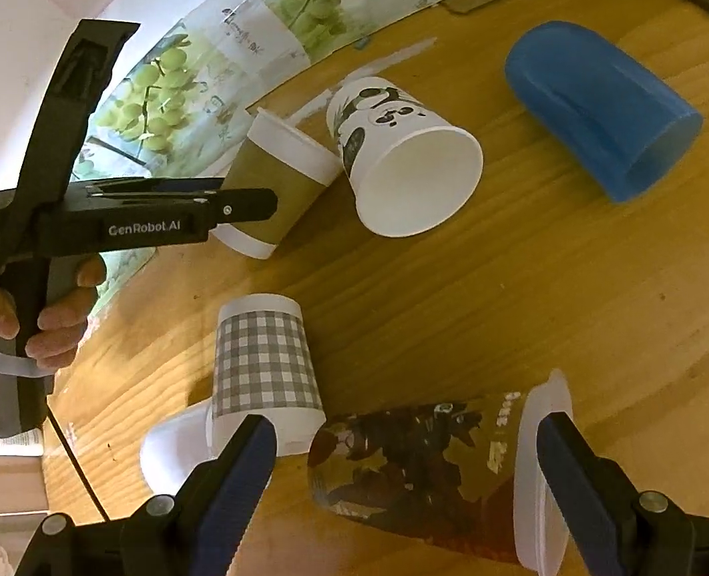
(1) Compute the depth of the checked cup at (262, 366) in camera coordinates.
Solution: 0.206m
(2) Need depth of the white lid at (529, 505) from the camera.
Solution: 0.110m
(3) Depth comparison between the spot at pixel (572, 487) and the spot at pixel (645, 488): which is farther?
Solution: the spot at pixel (645, 488)
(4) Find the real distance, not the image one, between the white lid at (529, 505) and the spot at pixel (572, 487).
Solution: 0.038m
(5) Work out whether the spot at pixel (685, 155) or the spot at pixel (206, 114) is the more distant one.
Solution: the spot at pixel (206, 114)
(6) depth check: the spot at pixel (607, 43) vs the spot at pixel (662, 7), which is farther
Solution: the spot at pixel (662, 7)
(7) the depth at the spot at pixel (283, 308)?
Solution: 0.231m
